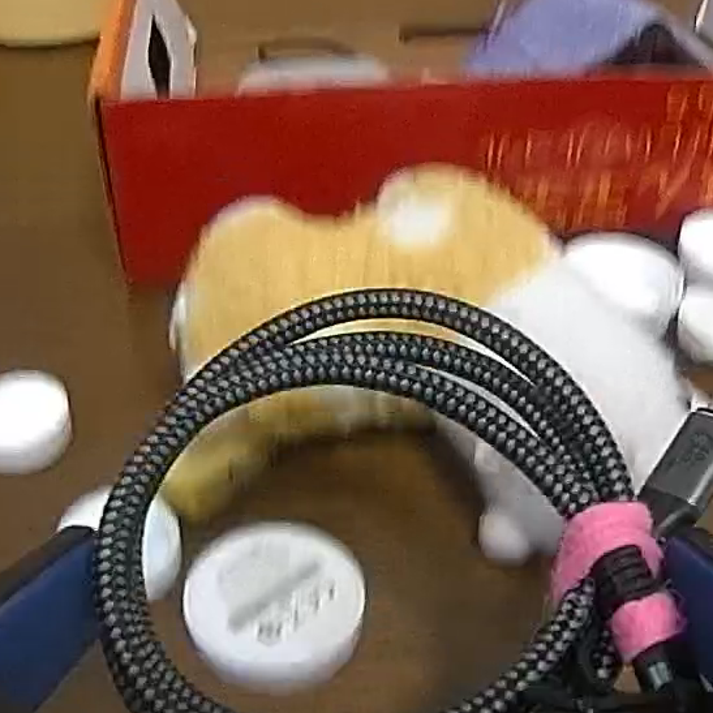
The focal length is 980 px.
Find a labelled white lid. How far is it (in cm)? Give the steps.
Location: (275, 600)
Edges: (183, 608), (364, 608)
Size in pixels = 364 - 183 = 181 px
True size ≈ 4.0 cm
Depth = focal length × true size / size in pixels = 980 × 4.0 / 181 = 21.7 cm
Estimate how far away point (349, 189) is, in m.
0.306
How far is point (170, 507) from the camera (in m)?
0.234
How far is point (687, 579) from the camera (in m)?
0.127
